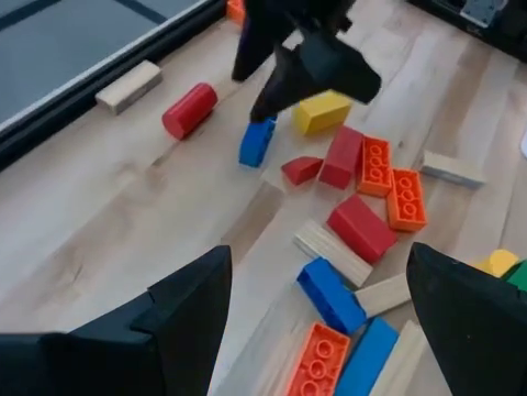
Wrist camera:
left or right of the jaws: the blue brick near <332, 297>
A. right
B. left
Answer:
A
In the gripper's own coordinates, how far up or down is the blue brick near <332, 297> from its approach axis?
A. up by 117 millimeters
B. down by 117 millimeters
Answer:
B
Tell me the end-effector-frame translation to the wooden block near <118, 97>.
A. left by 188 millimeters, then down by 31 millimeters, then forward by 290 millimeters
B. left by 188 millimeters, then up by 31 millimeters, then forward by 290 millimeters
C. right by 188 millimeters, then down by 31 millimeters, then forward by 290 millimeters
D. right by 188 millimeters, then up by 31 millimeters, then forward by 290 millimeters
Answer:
B
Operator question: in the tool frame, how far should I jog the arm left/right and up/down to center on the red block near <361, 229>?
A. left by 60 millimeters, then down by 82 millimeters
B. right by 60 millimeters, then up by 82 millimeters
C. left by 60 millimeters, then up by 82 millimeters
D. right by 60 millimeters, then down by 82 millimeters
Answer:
D
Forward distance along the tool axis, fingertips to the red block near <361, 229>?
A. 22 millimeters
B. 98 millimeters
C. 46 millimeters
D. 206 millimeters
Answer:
D
